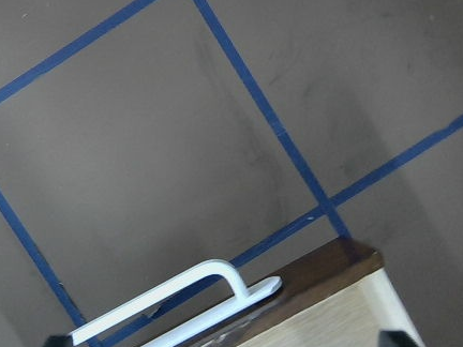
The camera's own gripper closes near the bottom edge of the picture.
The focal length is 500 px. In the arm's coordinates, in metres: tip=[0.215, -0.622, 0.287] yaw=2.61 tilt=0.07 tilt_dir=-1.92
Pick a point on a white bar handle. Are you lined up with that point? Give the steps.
White bar handle: at (243, 297)
Where the gripper would land: (204, 217)
Offset right in the image: about 0.020 m
Offset up in the image: about -0.029 m
Image right, in the arm's axes = (cos(yaw), sin(yaw)) = (cos(2.61), sin(2.61)) = (-0.862, 0.507)
Image up, in the arm's axes = (-sin(yaw), cos(yaw)) = (-0.507, -0.862)
Move = offset right * image right + offset up * image up = 0.020 * (-0.862, 0.507) + (-0.029) * (-0.507, -0.862) = (-0.003, 0.035) m
New position = tip + move = (0.215, -0.622) + (-0.003, 0.035) = (0.212, -0.587) m
Distance to move = sqrt((-0.003)^2 + 0.035^2) = 0.035 m
Lined up (within 0.02 m)? 0.035 >= 0.02, so no
